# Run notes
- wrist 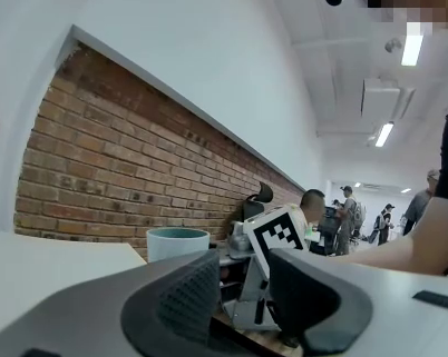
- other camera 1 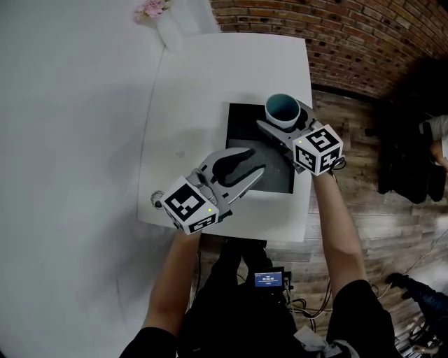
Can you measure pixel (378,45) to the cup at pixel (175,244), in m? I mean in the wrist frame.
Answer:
approx 2.85 meters
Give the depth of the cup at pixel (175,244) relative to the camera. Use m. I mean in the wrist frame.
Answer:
0.17 meters, roughly.
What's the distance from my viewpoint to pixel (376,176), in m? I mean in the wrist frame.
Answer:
The camera is 3.42 meters from pixel (376,176).
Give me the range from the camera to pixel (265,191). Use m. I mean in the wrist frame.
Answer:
Estimated at 1.37 meters.
